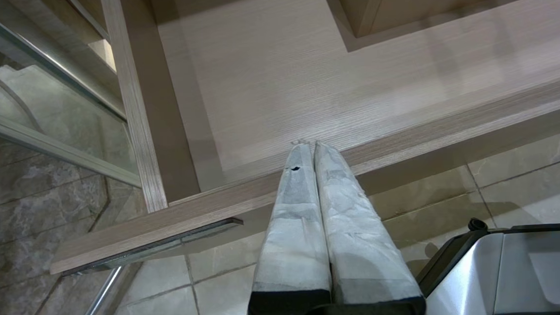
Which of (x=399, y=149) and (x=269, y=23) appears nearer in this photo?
(x=399, y=149)

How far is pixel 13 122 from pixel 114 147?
20.5 centimetres

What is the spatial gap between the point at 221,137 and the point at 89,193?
0.403 m

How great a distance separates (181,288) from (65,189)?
0.311 meters

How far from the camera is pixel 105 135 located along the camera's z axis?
1.634ft

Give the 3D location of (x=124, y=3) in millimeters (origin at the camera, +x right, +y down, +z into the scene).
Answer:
(-155, -153, 322)

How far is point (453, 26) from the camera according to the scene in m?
0.430

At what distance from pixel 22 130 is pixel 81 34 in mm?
190

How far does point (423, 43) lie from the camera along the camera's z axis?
425 millimetres

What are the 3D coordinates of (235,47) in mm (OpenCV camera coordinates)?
(-60, -146, 428)

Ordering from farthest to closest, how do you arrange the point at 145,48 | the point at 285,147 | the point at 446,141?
1. the point at 285,147
2. the point at 145,48
3. the point at 446,141

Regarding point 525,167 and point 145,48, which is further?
point 525,167

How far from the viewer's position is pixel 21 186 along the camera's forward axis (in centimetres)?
64.4

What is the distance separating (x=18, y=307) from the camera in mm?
574

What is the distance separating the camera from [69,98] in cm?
43.8

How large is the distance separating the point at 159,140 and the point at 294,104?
0.179 meters

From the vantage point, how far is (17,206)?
0.632 m

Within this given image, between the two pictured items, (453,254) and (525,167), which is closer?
(453,254)

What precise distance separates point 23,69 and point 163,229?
334 mm

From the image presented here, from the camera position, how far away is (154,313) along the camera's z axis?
0.580m

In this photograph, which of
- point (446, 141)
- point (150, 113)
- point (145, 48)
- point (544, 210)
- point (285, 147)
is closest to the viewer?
point (446, 141)

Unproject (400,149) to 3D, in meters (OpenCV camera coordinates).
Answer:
(0.067, -0.004, 0.177)

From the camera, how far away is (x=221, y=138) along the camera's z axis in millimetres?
397
